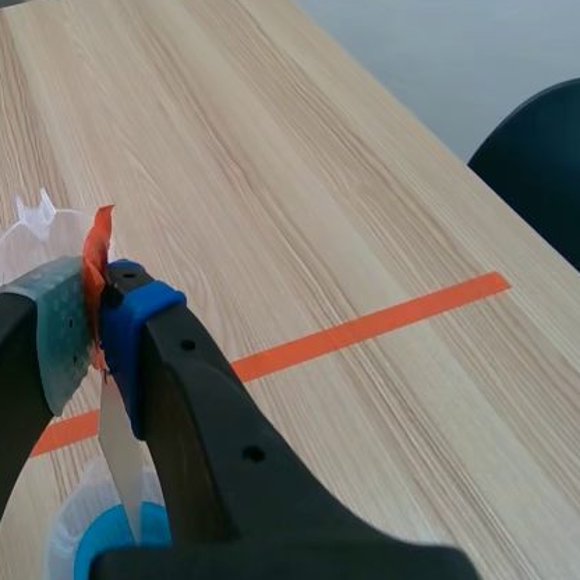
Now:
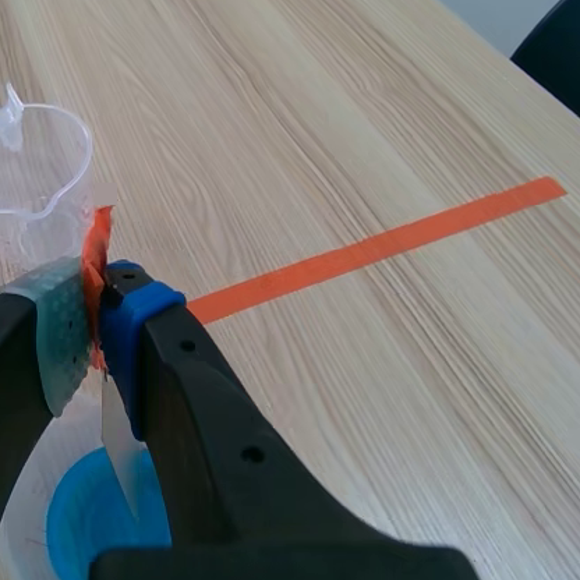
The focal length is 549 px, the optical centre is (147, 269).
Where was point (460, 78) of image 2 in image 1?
[425, 181]
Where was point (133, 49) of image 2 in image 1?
[144, 146]
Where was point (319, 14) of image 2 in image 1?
[306, 119]
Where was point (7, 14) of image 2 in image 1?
[34, 110]
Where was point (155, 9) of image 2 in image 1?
[164, 109]
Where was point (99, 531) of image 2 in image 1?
hidden
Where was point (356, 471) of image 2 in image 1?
hidden
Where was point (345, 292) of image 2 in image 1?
[323, 371]
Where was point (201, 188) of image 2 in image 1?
[202, 276]
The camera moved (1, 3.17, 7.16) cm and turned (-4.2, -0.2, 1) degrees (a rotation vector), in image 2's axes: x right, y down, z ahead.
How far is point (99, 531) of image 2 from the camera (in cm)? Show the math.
In image 1: hidden, so can't triangulate
Depth: about 28.6 cm
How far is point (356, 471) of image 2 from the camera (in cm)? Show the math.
In image 1: hidden, so can't triangulate
Depth: about 30.5 cm
